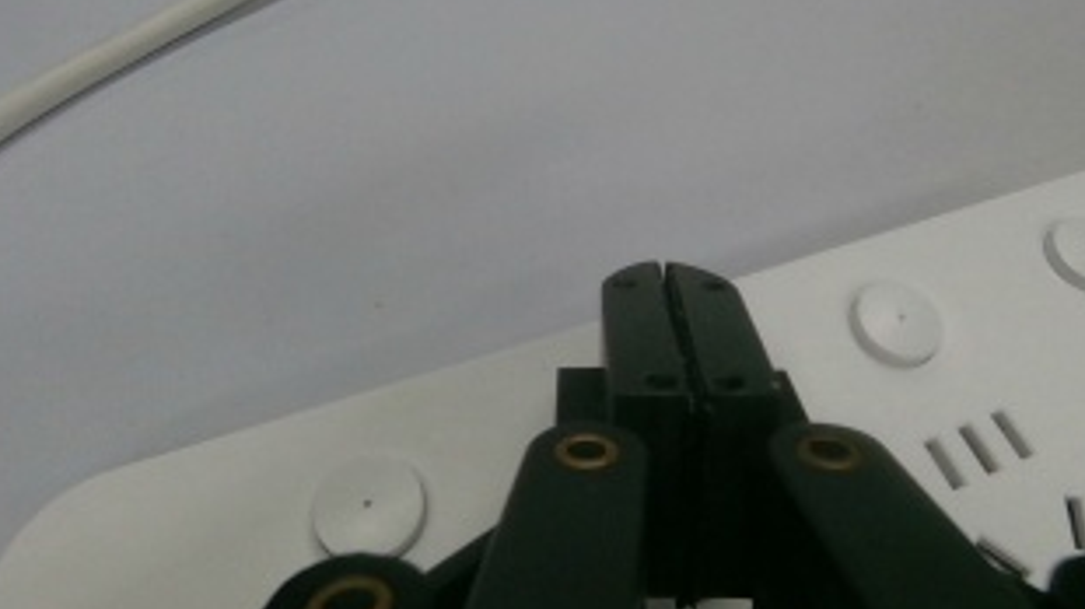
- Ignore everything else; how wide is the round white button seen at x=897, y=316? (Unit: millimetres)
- It's about 14 mm across.
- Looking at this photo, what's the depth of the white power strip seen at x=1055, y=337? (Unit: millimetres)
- Depth: 123 mm.
